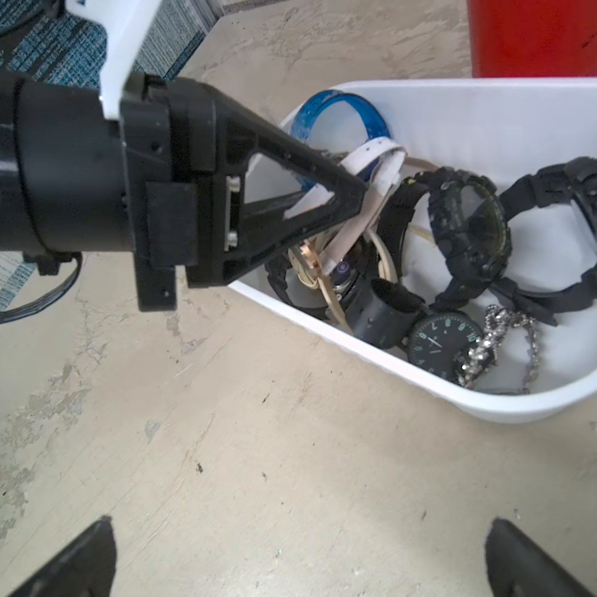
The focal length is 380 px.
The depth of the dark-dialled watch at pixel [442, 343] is 7.9 inches.
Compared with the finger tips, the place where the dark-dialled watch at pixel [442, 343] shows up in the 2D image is higher.
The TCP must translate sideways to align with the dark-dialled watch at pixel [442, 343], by 2.9 inches to the right.
